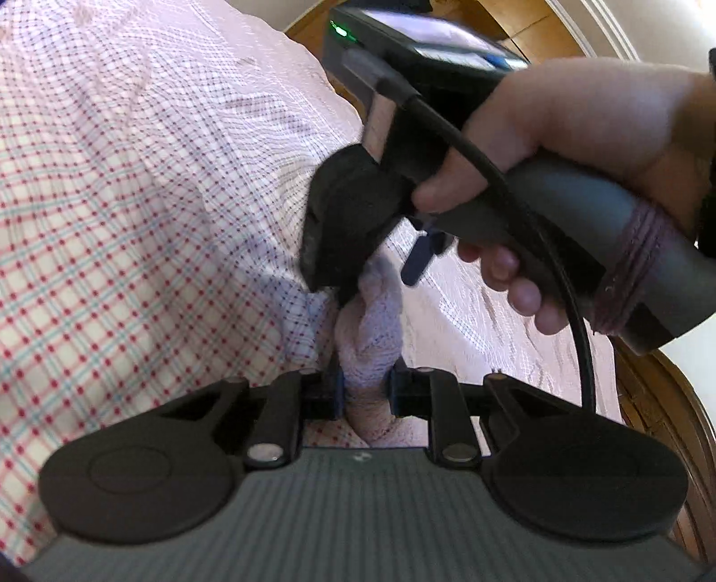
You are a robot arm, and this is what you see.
Behind the spot at (534, 294), at a greater camera distance, sits the spot at (580, 47), by 206 cm.
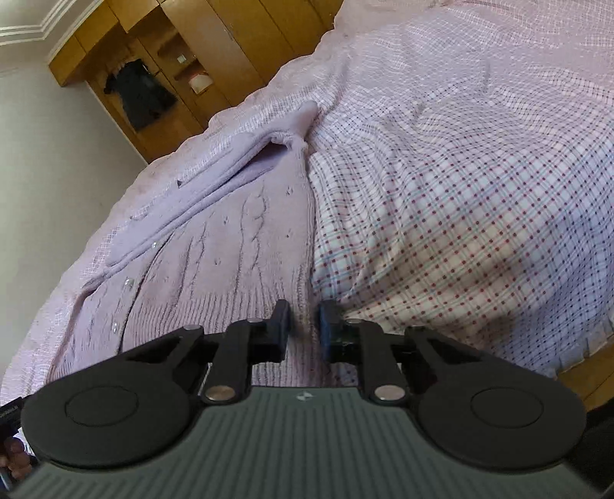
Behind the spot at (326, 5), at a greater camera distance, sits the spot at (205, 101), by 70 cm.
